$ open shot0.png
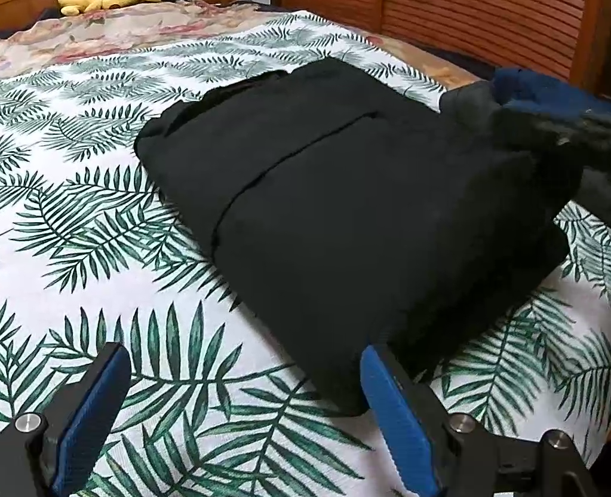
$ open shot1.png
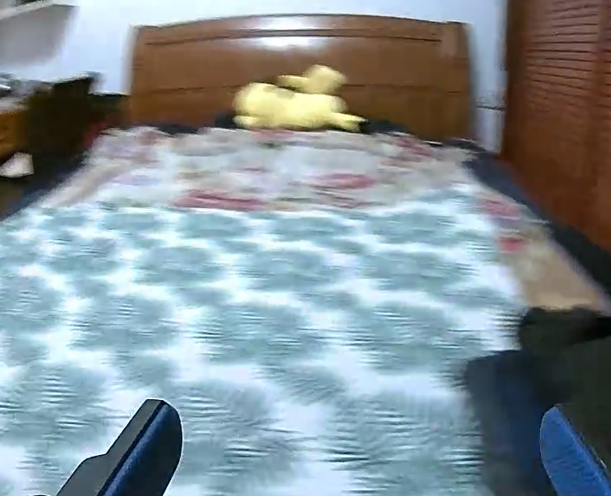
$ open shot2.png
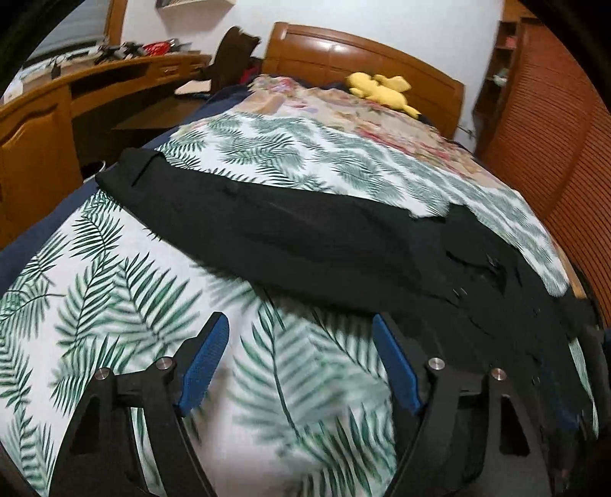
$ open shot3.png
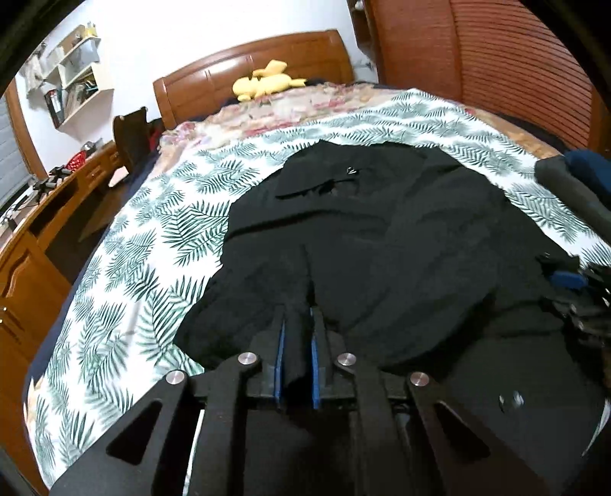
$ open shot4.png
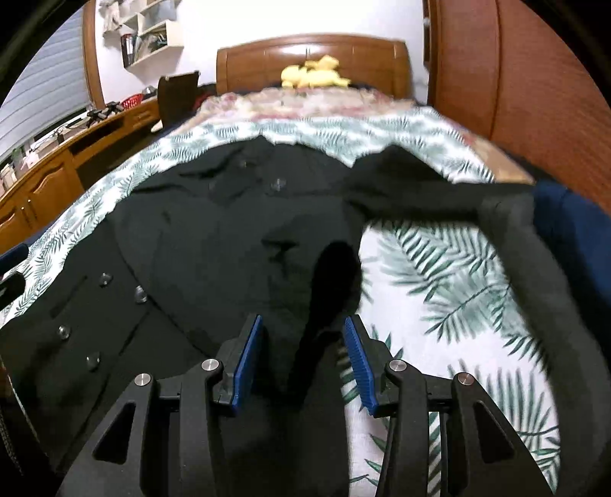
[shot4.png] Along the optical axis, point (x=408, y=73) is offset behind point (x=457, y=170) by 90.5 cm.
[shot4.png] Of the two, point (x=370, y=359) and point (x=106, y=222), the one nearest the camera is point (x=370, y=359).
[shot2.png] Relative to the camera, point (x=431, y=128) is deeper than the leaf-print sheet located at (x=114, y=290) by 97.1 cm.
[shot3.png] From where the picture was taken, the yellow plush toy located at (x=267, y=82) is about 117.2 cm away.
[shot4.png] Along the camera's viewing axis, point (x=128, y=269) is 22.4 cm out.
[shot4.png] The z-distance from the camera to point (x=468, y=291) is 18.6 cm.
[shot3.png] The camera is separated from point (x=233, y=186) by 47.9 cm.
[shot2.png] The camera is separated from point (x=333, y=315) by 18.4 cm.
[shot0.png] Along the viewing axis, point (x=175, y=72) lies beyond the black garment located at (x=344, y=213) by 39.8 cm.
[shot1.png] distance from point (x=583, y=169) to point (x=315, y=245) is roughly 69.5 cm
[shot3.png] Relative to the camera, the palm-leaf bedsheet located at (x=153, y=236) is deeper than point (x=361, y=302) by 21.4 cm.
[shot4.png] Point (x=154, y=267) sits 21.3 cm from the camera.
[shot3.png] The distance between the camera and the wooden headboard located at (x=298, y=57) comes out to 122.4 cm.
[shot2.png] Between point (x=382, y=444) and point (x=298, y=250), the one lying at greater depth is point (x=298, y=250).
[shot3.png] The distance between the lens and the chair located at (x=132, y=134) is 85.4 cm.
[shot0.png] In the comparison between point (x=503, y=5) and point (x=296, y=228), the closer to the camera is point (x=296, y=228).
